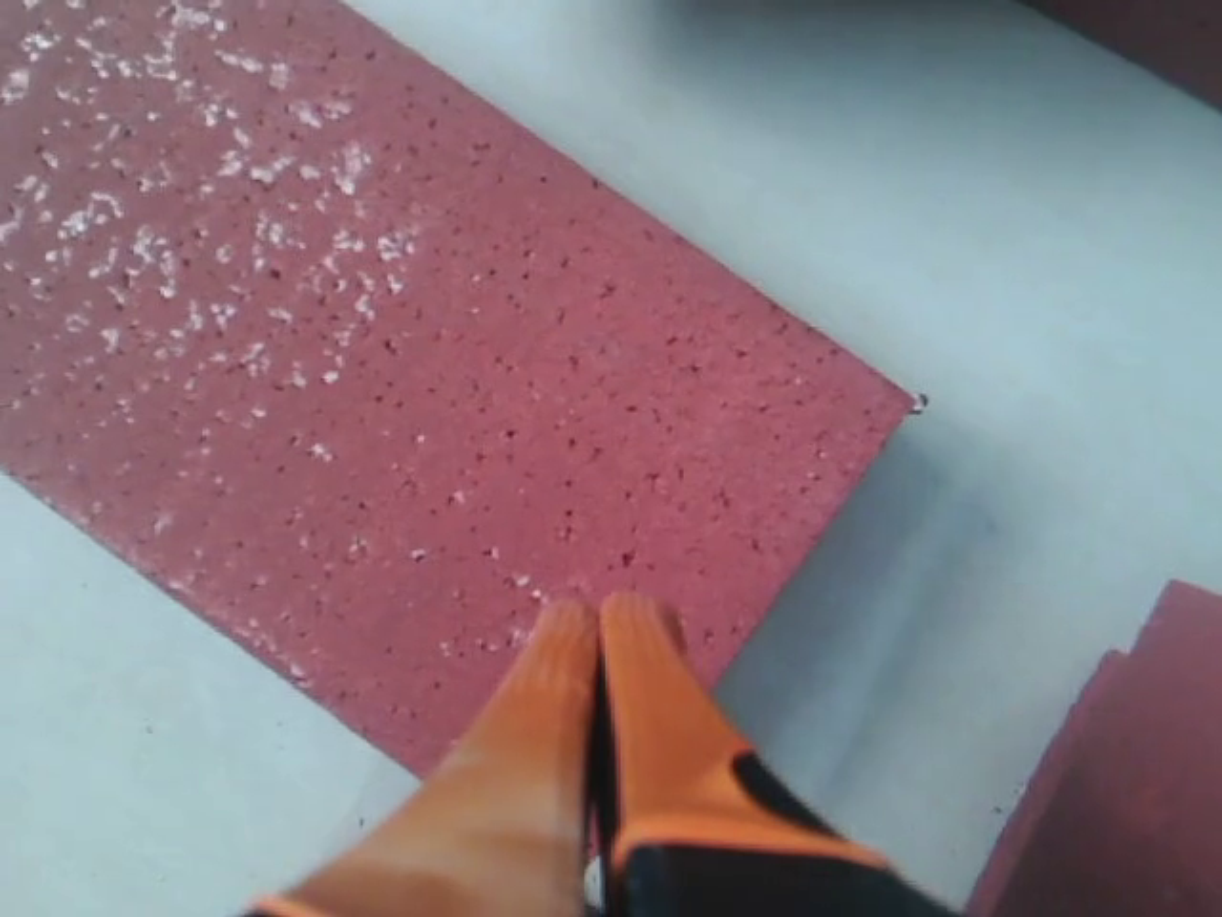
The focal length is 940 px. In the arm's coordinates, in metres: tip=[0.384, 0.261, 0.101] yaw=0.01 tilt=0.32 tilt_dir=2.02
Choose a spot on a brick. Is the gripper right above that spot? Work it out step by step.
Brick: pixel (384, 346)
Going straight down, the gripper lands at: (647, 557)
Offset right in the picture ≈ -0.054 m
Offset up in the picture ≈ 0.041 m
Picture right, in the arm's axes = (cos(yaw), sin(yaw)) = (cos(0.01), sin(0.01)) = (1.000, 0.010)
Picture up, in the arm's axes = (-sin(yaw), cos(yaw)) = (-0.010, 1.000)
Move = offset right × picture right + offset up × picture up = -0.054 × (1.000, 0.010) + 0.041 × (-0.010, 1.000) = (-0.054, 0.040) m
Goal = tip + move = (0.384, 0.261) + (-0.054, 0.040) = (0.330, 0.301) m
Distance to move = √((-0.054)² + 0.040²) = 0.067 m
Lined up (within 0.02 m)? 0.067 ≥ 0.02, so no
